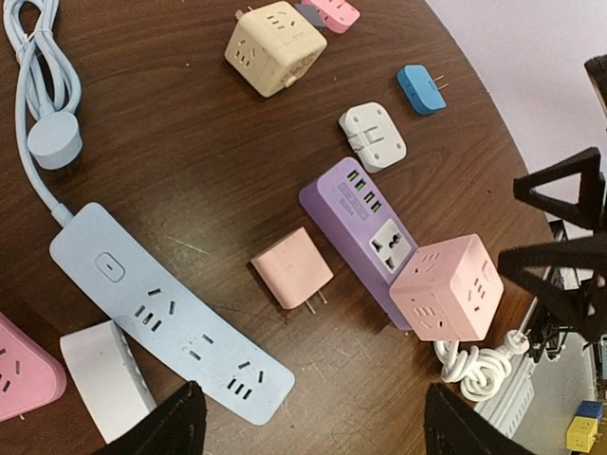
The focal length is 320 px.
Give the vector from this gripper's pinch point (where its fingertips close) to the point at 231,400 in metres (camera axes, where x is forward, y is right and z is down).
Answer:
(0.081, -0.050, 0.047)

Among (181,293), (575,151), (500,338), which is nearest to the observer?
(181,293)

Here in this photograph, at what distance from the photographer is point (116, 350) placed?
5.24 inches

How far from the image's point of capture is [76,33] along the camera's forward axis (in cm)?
18.4

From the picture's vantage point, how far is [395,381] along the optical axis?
0.267 meters

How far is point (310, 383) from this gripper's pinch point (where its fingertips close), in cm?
14.9

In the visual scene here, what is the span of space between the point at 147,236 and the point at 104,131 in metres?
0.087

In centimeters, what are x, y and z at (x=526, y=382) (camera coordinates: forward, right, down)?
(37.7, 32.9, 22.3)

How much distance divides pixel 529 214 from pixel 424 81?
0.993 feet

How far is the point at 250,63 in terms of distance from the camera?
229mm

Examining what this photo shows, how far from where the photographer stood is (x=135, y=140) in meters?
0.201

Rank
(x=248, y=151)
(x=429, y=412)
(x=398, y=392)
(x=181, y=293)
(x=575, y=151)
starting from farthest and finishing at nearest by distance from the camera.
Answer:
(x=575, y=151) → (x=398, y=392) → (x=248, y=151) → (x=181, y=293) → (x=429, y=412)

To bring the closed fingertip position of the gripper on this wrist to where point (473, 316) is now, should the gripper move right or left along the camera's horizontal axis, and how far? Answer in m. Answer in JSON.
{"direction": "right", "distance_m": 0.110}

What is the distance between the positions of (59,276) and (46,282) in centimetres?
1.0

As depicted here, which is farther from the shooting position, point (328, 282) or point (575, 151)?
point (575, 151)

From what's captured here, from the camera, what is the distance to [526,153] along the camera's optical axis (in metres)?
0.498

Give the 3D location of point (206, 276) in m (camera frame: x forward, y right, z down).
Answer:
(0.210, -0.072, 0.027)

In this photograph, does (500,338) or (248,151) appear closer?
(248,151)

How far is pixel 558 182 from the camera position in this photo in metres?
0.486

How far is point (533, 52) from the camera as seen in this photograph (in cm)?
41.2

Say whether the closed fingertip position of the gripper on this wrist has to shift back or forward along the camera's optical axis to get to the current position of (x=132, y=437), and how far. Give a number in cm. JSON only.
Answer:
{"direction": "back", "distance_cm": 3.6}

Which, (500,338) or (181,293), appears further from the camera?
(500,338)

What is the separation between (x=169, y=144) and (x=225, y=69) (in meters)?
0.089

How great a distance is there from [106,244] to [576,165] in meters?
0.320

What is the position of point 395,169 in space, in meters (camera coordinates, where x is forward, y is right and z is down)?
(0.314, 0.085, -0.069)

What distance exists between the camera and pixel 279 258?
208mm

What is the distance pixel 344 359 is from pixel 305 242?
0.105m
